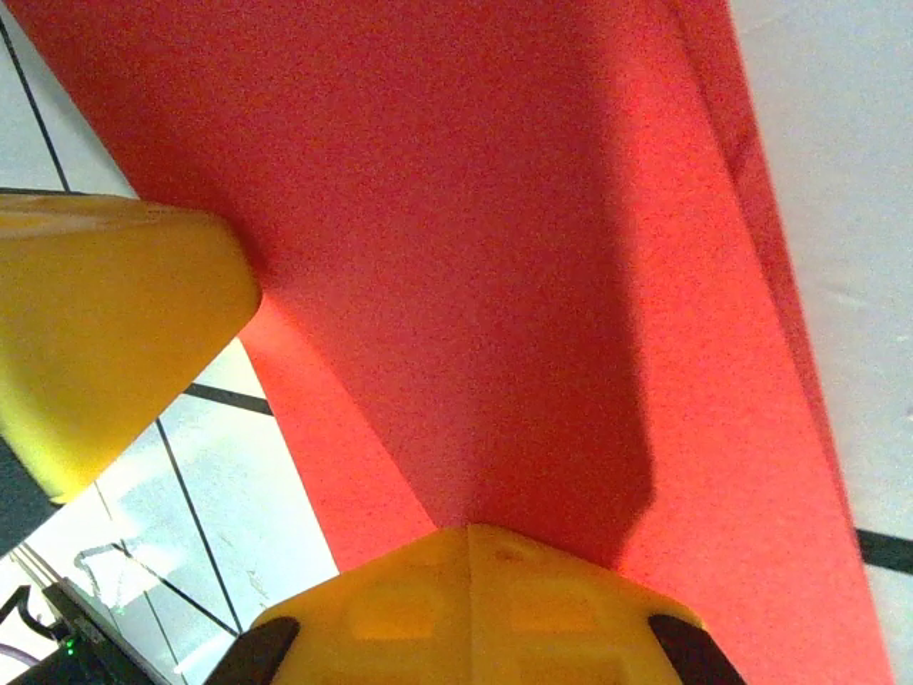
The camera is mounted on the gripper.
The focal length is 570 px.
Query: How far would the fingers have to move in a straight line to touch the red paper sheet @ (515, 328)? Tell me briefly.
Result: From the fingertips, the distance to the red paper sheet @ (515, 328) comes to 4.5 cm.
